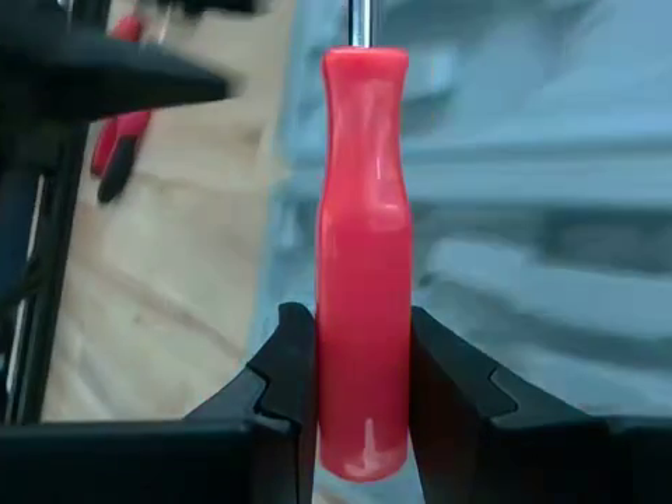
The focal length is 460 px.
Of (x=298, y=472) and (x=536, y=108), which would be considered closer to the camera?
(x=298, y=472)

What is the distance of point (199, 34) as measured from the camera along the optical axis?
0.338 m

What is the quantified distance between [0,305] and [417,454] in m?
0.542

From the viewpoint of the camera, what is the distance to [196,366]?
0.978 ft

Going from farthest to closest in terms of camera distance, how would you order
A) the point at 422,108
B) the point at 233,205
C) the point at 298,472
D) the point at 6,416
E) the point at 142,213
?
1. the point at 6,416
2. the point at 142,213
3. the point at 233,205
4. the point at 422,108
5. the point at 298,472

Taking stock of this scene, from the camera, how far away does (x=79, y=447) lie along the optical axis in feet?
0.109

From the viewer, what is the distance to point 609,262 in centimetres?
13.8

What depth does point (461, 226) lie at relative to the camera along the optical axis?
17.3 centimetres

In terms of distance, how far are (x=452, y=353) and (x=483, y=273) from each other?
0.297 ft

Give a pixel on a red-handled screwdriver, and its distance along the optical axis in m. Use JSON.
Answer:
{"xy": [361, 252], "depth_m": 0.086}

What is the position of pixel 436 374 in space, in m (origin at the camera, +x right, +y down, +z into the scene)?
(0.016, 0.020, 0.076)

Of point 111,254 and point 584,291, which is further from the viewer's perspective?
point 111,254

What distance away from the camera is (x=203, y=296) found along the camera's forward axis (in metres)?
0.300

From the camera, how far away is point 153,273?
0.353 meters

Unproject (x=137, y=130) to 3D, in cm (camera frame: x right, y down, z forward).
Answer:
(-17.3, -10.6, 39.2)

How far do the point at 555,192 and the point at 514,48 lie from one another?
0.182 ft

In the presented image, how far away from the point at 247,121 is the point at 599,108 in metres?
0.200

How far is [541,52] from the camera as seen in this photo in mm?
158
